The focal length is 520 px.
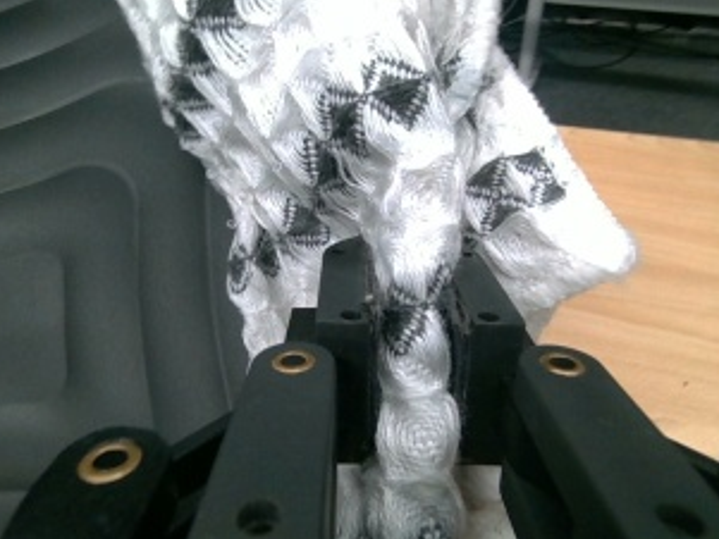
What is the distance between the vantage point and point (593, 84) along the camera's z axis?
1489 millimetres

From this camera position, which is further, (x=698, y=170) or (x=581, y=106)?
(x=581, y=106)

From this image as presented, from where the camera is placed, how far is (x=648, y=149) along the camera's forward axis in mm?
382

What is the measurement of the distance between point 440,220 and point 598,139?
0.366 m

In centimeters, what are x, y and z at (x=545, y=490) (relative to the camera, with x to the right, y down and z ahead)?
(2.5, 3.0, 7.1)

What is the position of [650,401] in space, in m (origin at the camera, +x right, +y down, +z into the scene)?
(0.144, 0.065, 0.258)

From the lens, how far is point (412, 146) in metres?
0.082

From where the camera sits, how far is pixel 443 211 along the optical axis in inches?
3.30

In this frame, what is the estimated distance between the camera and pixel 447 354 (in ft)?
0.276

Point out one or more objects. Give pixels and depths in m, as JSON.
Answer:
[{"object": "cloth", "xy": [373, 122], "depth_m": 0.083}]

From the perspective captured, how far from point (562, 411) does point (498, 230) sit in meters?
0.052

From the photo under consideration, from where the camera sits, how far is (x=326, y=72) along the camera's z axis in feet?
0.281

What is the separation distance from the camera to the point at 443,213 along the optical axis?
84 millimetres

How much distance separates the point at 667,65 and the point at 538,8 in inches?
17.81

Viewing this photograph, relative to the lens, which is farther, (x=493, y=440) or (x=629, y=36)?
(x=629, y=36)

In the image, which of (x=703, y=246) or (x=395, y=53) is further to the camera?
(x=703, y=246)

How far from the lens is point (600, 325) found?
0.289 meters
